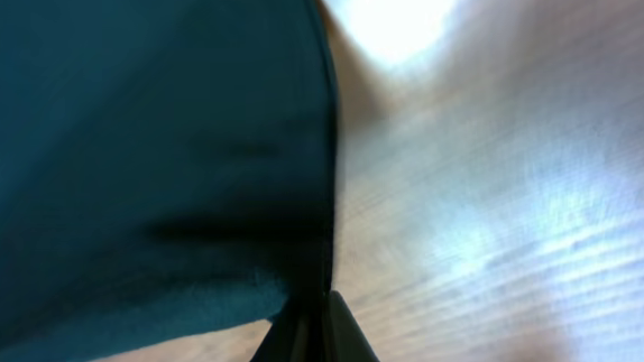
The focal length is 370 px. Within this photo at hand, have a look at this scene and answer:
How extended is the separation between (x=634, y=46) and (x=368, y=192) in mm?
142

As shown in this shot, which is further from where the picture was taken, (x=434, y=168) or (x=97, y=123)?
(x=97, y=123)

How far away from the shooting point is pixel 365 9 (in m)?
0.180

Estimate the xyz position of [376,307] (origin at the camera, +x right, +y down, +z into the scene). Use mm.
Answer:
(41, 95, 275)

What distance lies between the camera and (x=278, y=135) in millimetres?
228

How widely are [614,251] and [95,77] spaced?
1.078 feet

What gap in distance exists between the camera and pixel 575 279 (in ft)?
0.692

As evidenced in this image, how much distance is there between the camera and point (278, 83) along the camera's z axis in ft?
0.697

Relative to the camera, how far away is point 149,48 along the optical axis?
0.220m

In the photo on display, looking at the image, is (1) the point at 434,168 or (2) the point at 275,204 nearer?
(1) the point at 434,168

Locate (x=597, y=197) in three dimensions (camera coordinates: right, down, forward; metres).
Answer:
(0.140, 0.009, 0.186)

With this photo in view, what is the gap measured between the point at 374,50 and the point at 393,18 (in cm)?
1.8

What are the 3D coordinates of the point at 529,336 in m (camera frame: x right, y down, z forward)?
(0.136, 0.103, 0.241)

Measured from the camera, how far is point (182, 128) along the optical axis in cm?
24.0

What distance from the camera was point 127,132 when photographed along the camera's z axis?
25.2 centimetres

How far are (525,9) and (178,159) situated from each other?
0.219 meters

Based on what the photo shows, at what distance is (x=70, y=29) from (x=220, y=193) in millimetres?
142

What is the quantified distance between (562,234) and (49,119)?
34.8 cm

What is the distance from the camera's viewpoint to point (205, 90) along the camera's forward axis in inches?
8.82

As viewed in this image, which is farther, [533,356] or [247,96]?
[533,356]

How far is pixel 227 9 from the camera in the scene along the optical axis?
19.9cm

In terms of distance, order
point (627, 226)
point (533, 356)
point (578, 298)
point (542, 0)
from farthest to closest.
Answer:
point (533, 356)
point (578, 298)
point (627, 226)
point (542, 0)

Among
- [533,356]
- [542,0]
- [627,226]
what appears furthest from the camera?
[533,356]
